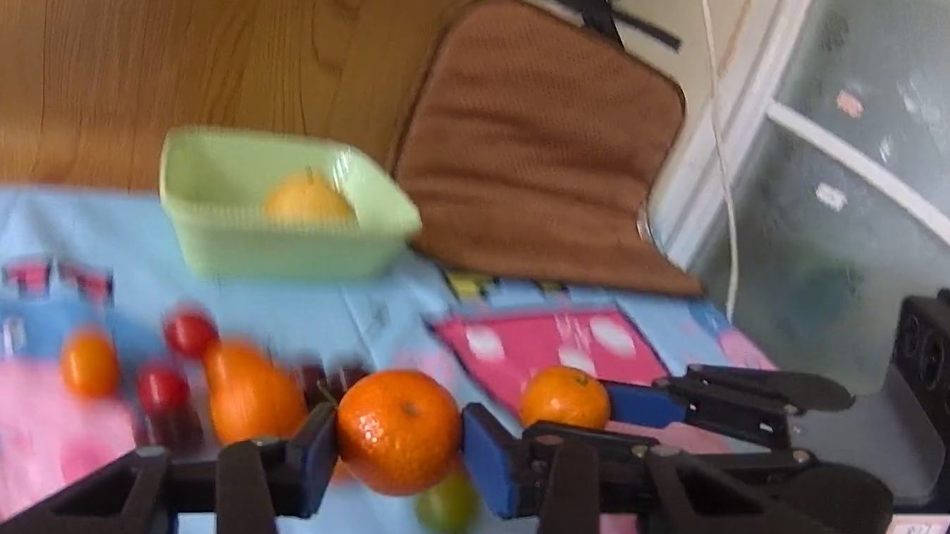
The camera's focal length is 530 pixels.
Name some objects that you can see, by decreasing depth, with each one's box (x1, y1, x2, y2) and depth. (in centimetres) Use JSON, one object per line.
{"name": "green plastic container", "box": [160, 128, 421, 280], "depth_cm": 41.5}
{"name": "yellow fruit", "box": [264, 168, 355, 222], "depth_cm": 32.4}
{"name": "dark red grape", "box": [326, 364, 370, 400], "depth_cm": 24.7}
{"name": "dark red grape", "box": [291, 363, 326, 410], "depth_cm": 24.3}
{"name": "red cherry tomato", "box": [163, 307, 219, 359], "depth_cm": 23.8}
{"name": "red cherry tomato", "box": [137, 361, 190, 416], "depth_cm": 20.8}
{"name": "orange cherry tomato", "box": [61, 328, 120, 399], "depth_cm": 19.9}
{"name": "dark red grape", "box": [147, 405, 204, 457], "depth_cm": 19.3}

